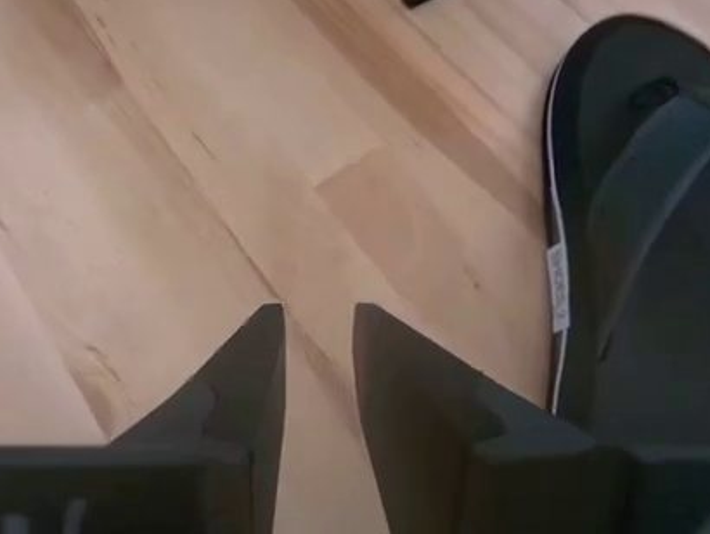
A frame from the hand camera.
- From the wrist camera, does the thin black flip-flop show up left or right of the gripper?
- Easy: right.
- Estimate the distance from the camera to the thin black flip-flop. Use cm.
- 23.3 centimetres or so.
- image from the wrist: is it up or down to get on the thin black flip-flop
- Needs to go down.
